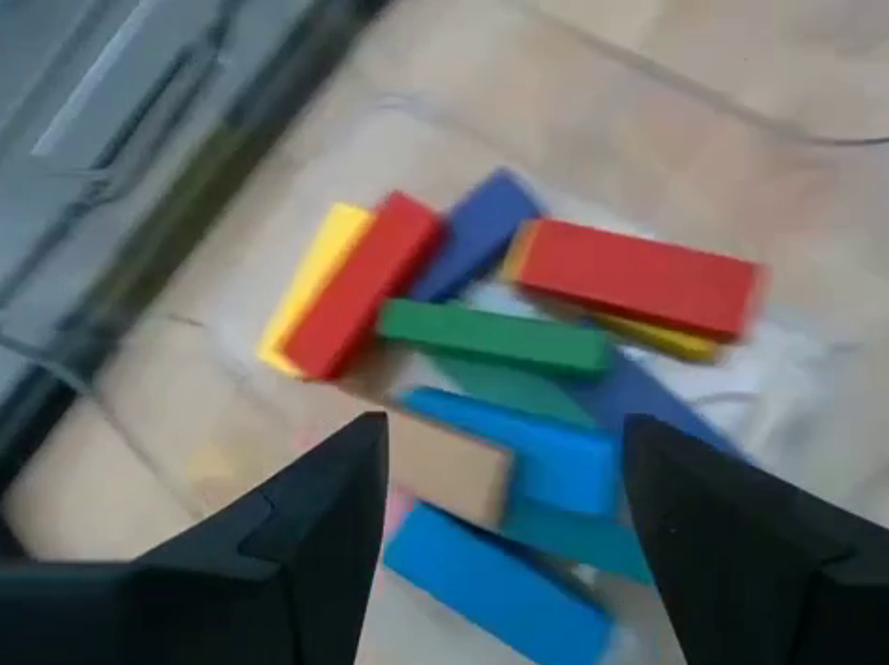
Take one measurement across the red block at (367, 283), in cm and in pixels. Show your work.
Actual span ≈ 7.4 cm
Edges: (304, 372), (423, 205)
Apparent span = √((423 − 304)² + (372 − 205)²) = 205 px
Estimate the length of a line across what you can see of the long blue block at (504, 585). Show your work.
Actual span ≈ 2.5 cm
Edges: (479, 625), (522, 558)
Apparent span = √((522 − 479)² + (625 − 558)²) = 80 px
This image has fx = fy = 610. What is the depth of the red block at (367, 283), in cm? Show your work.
Depth = focal length × actual span / apparent span = 610 × 7.4 / 205 = 22.0 cm
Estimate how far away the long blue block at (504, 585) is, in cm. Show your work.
Depth = focal length × actual span / apparent span = 610 × 2.5 / 80 = 19.1 cm
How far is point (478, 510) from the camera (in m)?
0.18
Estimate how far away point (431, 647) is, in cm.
22.1
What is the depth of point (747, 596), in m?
0.07
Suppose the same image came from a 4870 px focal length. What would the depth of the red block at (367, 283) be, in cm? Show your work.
Depth = focal length × actual span / apparent span = 4870 × 7.4 / 205 = 175.8 cm
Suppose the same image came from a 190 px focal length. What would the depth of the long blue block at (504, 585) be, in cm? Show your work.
Depth = focal length × actual span / apparent span = 190 × 2.5 / 80 = 5.9 cm
